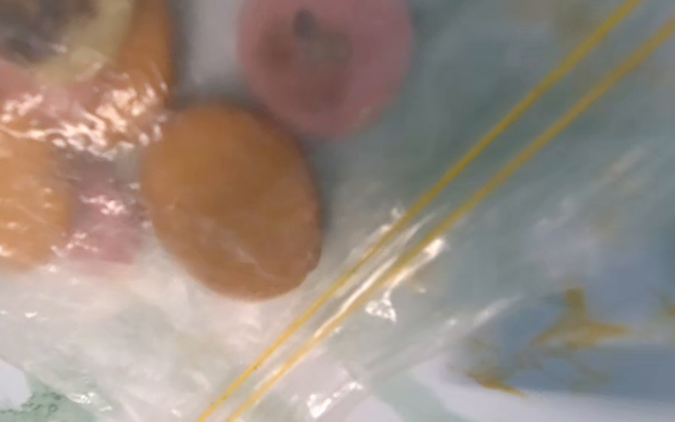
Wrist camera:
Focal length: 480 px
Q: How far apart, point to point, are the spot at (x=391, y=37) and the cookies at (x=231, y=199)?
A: 45 millimetres
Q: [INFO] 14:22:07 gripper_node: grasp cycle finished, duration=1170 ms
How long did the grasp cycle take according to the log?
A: 1170 ms
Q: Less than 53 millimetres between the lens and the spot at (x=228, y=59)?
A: no
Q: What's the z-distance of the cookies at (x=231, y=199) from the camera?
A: 103 millimetres
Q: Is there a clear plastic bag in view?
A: Yes, a clear plastic bag covers much of the view.
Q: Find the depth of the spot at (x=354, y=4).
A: 84 millimetres
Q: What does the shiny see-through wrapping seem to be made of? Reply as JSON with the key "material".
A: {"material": "plastic"}
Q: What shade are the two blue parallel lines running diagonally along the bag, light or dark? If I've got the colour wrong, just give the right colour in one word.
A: Yellow
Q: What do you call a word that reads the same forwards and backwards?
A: A palindrome
